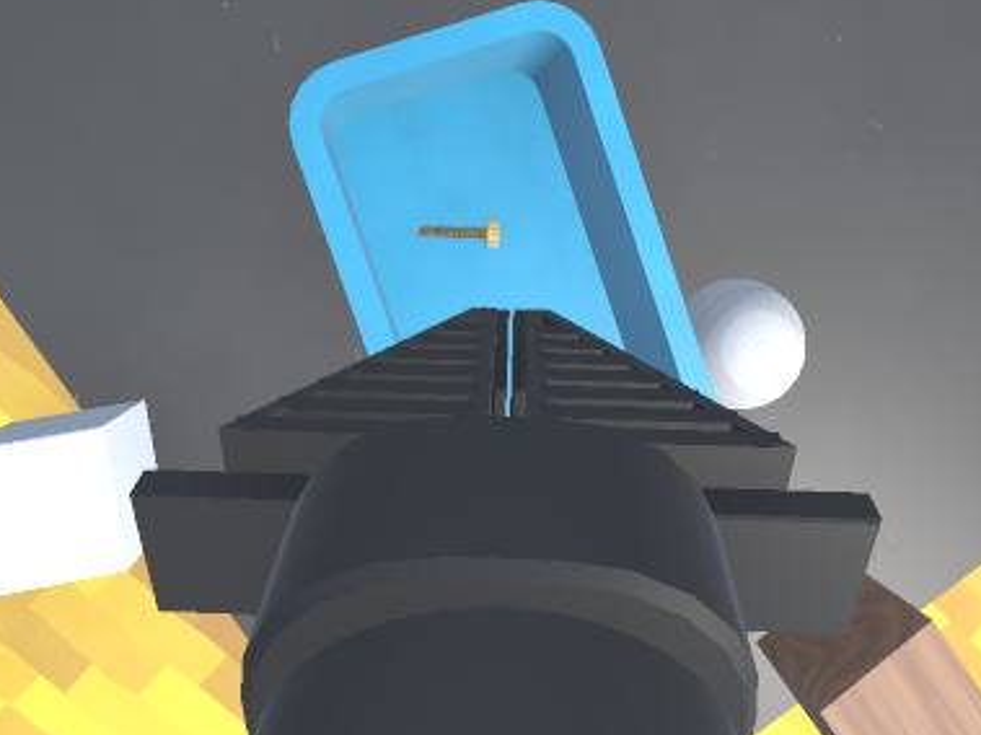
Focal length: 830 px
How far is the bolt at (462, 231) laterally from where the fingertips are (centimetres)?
Best guess: 1.6 centimetres left.
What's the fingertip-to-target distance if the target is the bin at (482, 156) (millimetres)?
Something like 104 millimetres.
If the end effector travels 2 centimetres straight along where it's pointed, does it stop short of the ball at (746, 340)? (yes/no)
Yes
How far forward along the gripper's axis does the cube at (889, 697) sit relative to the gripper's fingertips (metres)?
0.015 metres from the fingertips.
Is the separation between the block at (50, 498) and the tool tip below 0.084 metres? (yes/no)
No
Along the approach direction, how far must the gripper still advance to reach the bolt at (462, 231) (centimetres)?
I'd say 8.6 centimetres.
